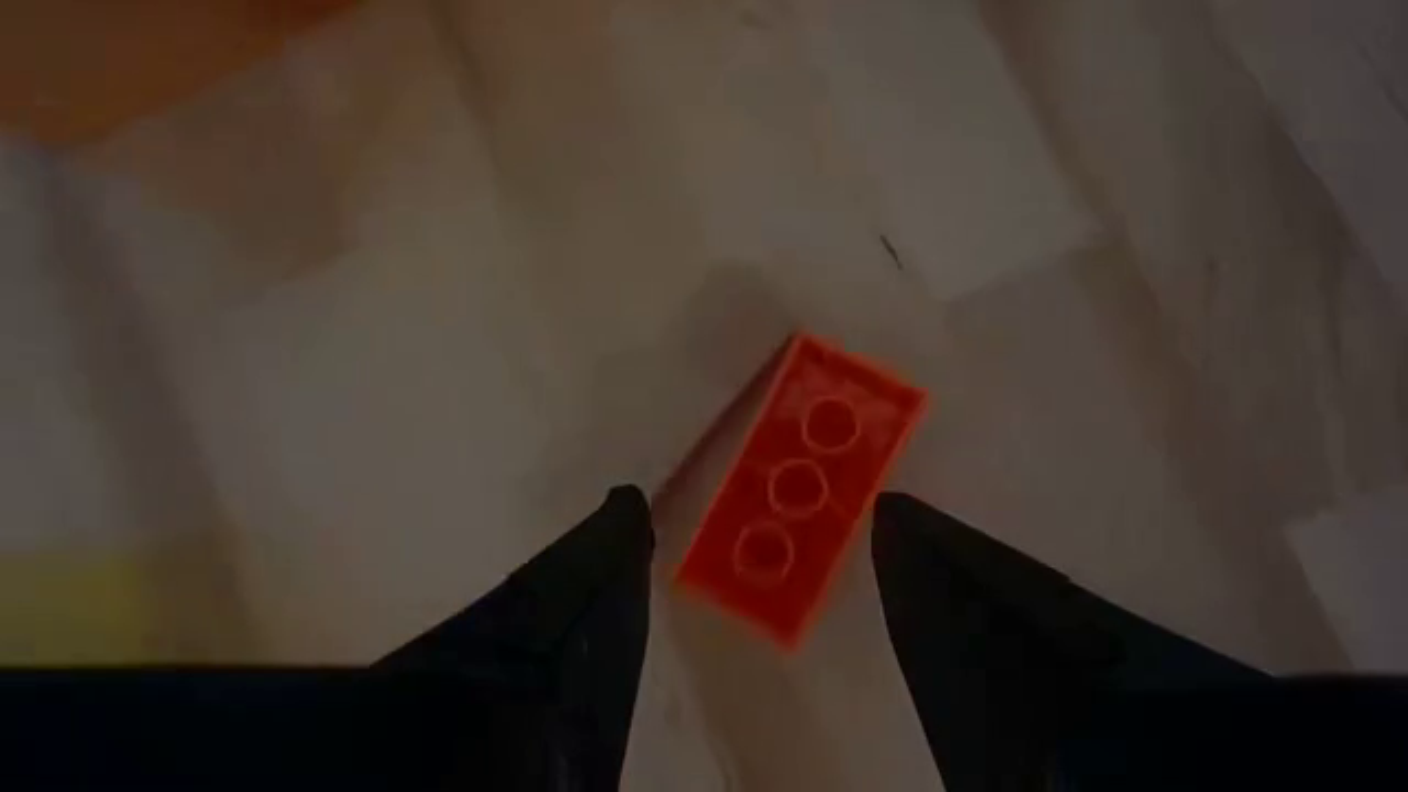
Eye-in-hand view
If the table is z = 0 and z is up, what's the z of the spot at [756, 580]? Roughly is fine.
Around 0.02 meters

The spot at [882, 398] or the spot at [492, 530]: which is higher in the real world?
The spot at [882, 398]

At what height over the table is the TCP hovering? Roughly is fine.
Around 0.07 meters

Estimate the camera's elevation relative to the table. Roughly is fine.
Around 0.18 meters

